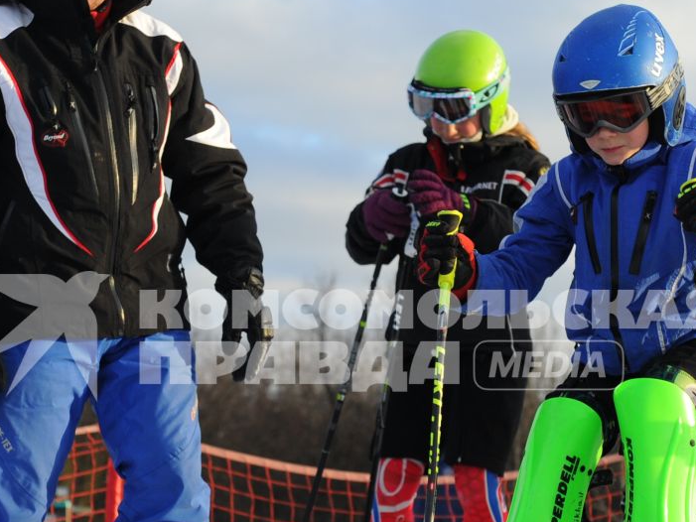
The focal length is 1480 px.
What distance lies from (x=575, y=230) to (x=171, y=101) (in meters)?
1.14

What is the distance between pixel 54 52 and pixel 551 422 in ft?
5.14

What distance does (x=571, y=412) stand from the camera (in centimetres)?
343

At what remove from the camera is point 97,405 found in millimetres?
3816

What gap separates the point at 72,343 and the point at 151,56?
826mm

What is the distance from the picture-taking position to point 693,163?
3759 mm

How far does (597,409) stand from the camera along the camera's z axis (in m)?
3.59

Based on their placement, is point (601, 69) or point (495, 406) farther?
point (495, 406)

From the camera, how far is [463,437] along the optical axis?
5.18 metres

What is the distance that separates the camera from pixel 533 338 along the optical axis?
5350 mm

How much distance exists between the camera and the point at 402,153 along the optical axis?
18.5 ft

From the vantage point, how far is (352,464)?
2793 cm

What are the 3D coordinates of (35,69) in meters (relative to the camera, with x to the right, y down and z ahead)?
(-0.78, -0.48, 3.73)

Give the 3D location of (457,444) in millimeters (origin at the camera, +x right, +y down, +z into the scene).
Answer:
(384, 645, 5181)

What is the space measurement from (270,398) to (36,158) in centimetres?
2983

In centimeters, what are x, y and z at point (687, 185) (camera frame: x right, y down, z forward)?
(80, -18, 352)

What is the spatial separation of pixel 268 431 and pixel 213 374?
28.1 metres

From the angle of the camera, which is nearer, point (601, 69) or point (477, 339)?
point (601, 69)

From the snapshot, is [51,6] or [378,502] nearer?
[51,6]

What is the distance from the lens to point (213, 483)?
606 inches

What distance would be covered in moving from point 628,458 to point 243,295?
1197mm
